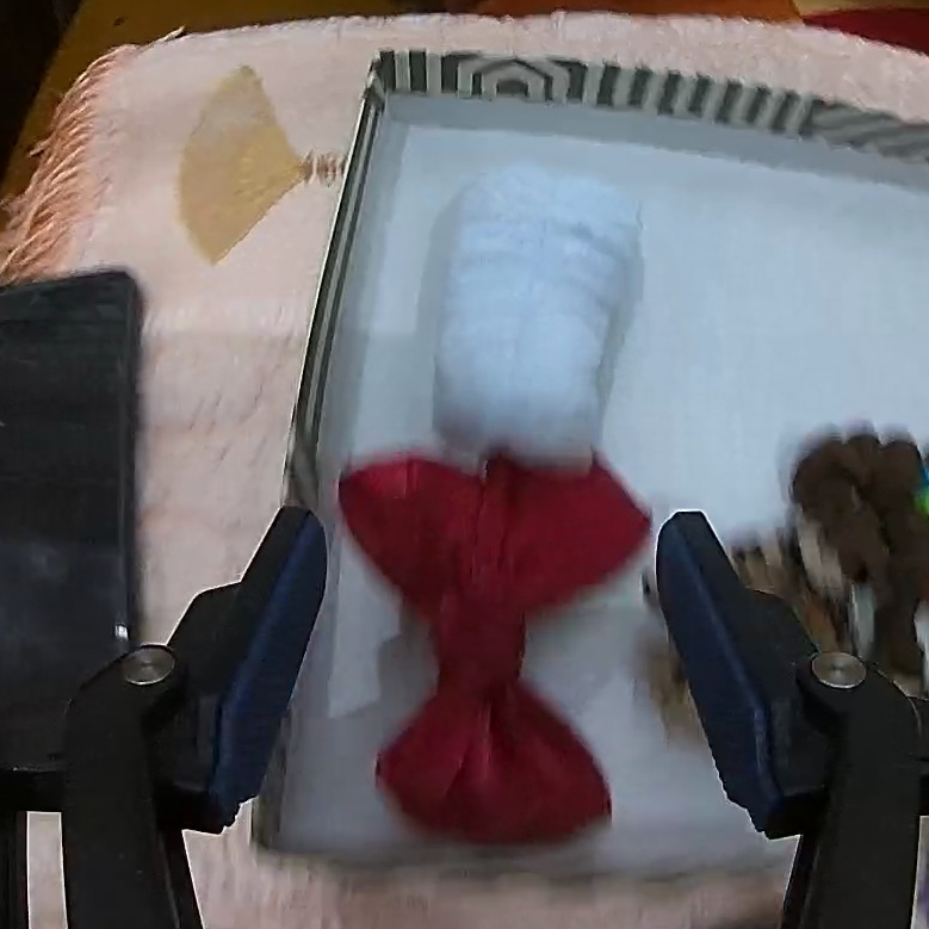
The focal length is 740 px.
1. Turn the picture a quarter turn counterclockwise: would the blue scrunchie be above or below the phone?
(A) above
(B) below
(A) above
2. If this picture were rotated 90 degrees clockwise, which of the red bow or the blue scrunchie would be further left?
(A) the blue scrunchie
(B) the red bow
(B) the red bow
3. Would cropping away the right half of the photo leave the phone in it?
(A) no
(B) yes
(B) yes
